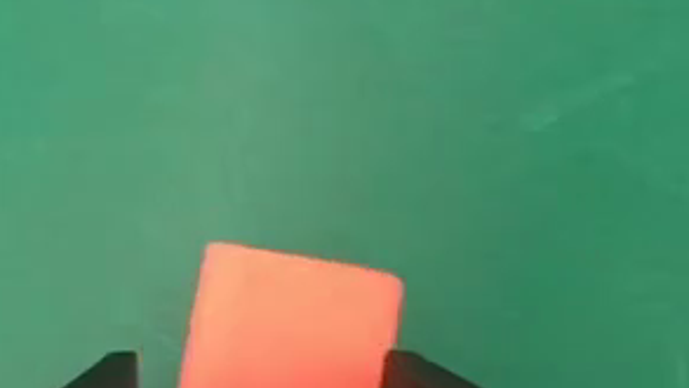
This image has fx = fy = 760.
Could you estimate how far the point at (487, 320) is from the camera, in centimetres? Roughly 12.9 cm from the viewpoint.
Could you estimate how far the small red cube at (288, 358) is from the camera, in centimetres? Roughly 10.9 cm from the viewpoint.
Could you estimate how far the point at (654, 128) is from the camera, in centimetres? Roughly 14.7 cm from the viewpoint.
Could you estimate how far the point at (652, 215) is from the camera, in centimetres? Roughly 14.0 cm from the viewpoint.
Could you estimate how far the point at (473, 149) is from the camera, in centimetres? Roughly 14.1 cm from the viewpoint.
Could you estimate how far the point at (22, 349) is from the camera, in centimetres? Roughly 11.6 cm from the viewpoint.
